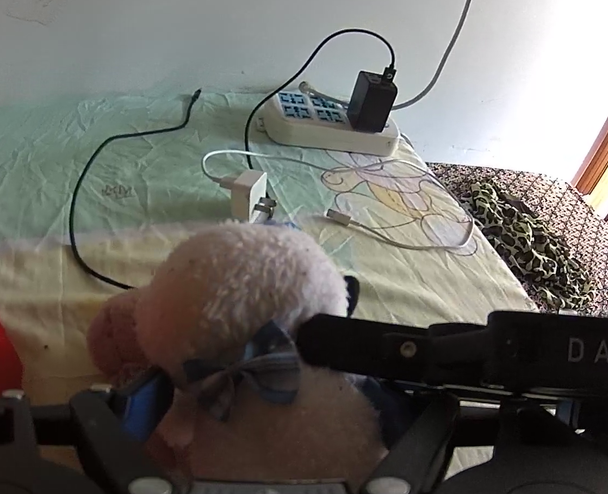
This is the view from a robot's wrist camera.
Input: Where along the depth axis is the spot at (502,215), counting from the camera?
[1] 204 mm
[2] 372 mm
[3] 679 mm
Output: 3
Input: The spot at (373,351) and the spot at (435,197): which is further from the camera?
[1] the spot at (435,197)
[2] the spot at (373,351)
Output: 1
Input: depth of the spot at (510,49)
[1] 1056 mm
[2] 665 mm
Output: 2
Input: Seen from the camera, which is farther off, the spot at (370,362) or the spot at (227,18)?
[1] the spot at (370,362)
[2] the spot at (227,18)
Output: 2
Input: Camera distance of the spot at (136,223)?
[1] 682 mm
[2] 324 mm
[3] 1437 mm
Output: 2
Input: what is distance between the spot at (510,49) and the spot at (435,197)
[1] 983 mm
[2] 472 mm
[3] 327 mm
[4] 681 mm
Output: 2
